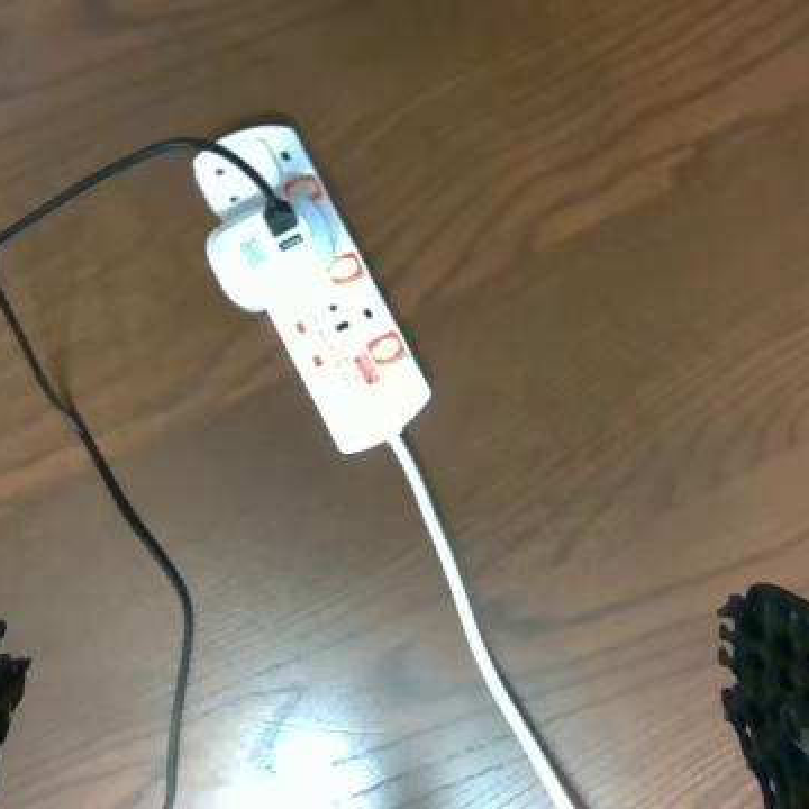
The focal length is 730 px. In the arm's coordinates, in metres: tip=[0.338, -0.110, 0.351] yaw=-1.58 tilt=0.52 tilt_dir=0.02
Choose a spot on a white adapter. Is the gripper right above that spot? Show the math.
White adapter: pixel (291, 273)
Going straight down, the gripper lands at: (354, 511)
Error right in the picture ≈ -0.035 m
Error up in the picture ≈ 0.135 m
Picture right, in the arm's axes = (cos(yaw), sin(yaw)) = (cos(-1.58), sin(-1.58)) = (-0.009, -1.000)
Picture up, in the arm's axes = (-sin(yaw), cos(yaw)) = (1.000, -0.009)
Move = error right × picture right + error up × picture up = -0.035 × (-0.009, -1.000) + 0.135 × (1.000, -0.009) = (0.135, 0.034) m
Target = tip + move = (0.338, -0.110) + (0.135, 0.034) = (0.473, -0.076) m
Distance to move = √(0.135² + 0.034²) = 0.139 m
Lined up (within 0.02 m)? 0.139 ≥ 0.02, so no
